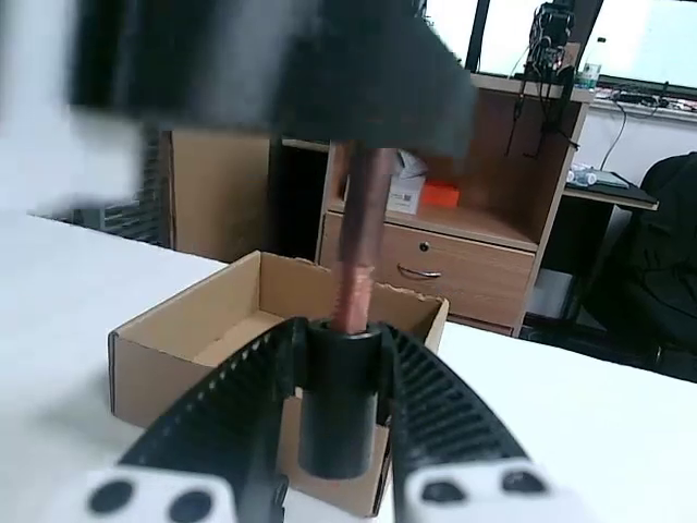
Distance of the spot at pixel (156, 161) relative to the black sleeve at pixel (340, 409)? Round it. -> 113 centimeters
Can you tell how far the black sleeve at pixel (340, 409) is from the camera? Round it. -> 12 centimeters
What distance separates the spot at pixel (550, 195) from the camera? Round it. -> 108 centimeters
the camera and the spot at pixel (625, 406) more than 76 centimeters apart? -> No
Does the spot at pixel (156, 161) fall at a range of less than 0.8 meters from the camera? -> No
